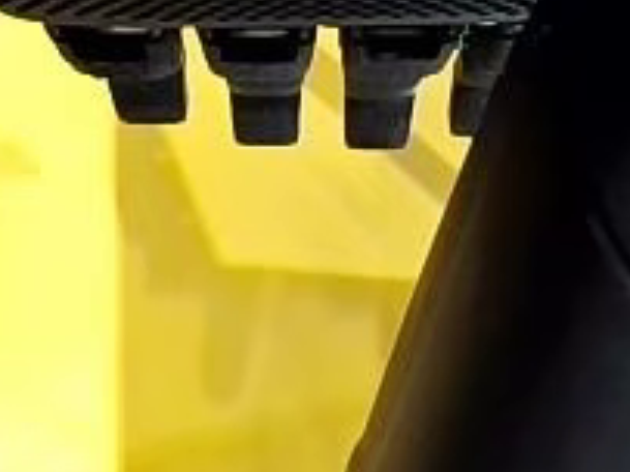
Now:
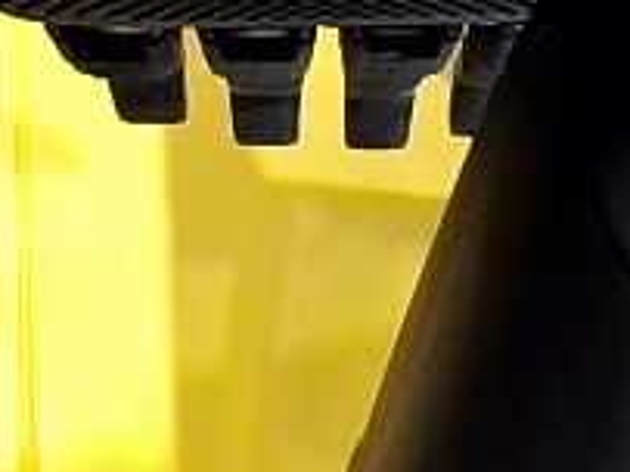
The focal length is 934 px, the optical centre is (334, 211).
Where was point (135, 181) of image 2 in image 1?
[85, 267]
